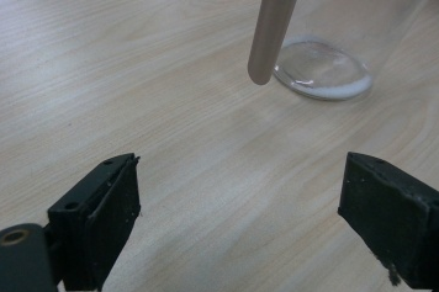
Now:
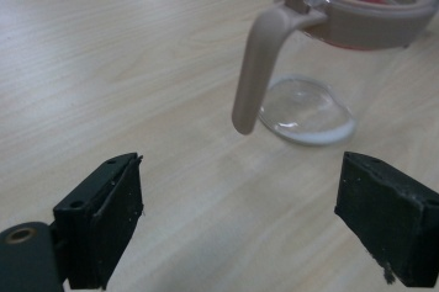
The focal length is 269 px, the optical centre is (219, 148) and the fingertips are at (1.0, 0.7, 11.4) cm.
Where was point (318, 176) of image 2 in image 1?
[335, 129]
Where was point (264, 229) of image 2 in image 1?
[281, 177]
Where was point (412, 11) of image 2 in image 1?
out of view
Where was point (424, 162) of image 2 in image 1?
out of view
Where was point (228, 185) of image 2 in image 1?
[244, 136]
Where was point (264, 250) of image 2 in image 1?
[282, 196]
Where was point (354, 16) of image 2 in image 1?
out of view
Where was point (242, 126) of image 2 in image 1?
[258, 77]
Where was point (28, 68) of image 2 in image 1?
[34, 29]
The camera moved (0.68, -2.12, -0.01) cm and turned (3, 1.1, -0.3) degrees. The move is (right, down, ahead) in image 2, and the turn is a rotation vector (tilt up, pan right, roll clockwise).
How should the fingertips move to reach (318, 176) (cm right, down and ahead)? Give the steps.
In image 1: (335, 129)
Lens distortion: small
Without the rotation = (335, 129) rotated by (-3, -1.1, 0.3) degrees = (329, 144)
Disparity in y = 144 − 176 = -32 px
Pixels from centre = 144 − 148 = -4 px
Depth = (focal length × move down − pixels from centre × move ahead) / disparity = (269 × (-2.12) − (-4) × (-0.01)) / (-32) = (-570.28 − 0.04) / (-32) = -570.32 / (-32) = 17.8 cm
Right of the camera = (x − centre x) × depth / focal length = (318 − 219) × 17.8 / 269 = 6.6 cm
Down from the camera = (y − centre y) × depth / focal length = (176 − 148) × 17.8 / 269 = 1.9 cm
Offset = (right, down, depth) − fingertips = (6.6, 1.9, 17.8) − (1.0, 0.7, 11.4) = (5.6, 1.2, 6.4) cm
Between the fingers? no
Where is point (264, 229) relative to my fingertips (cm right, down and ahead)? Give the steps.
In image 1: (281, 177)
Lens distortion: small
Without the rotation = (281, 177) rotated by (-3, -1.1, 0.3) degrees = (276, 192)
Disparity in y = 192 − 229 = -37 px
Pixels from centre = 192 − 148 = 44 px
Depth = (focal length × move down − pixels from centre × move ahead) / disparity = (269 × (-2.12) − 44 × (-0.01)) / (-37) = (-570.28 − (-0.44)) / (-37) = -569.84 / (-37) = 15.4 cm
Right of the camera = (x − centre x) × depth / focal length = (264 − 219) × 15.4 / 269 = 2.6 cm
Down from the camera = (y − centre y) × depth / focal length = (229 − 148) × 15.4 / 269 = 4.6 cm
Offset = (right, down, depth) − fingertips = (2.6, 4.6, 15.4) − (1.0, 0.7, 11.4) = (1.6, 3.9, 4.0) cm
Between the fingers? no
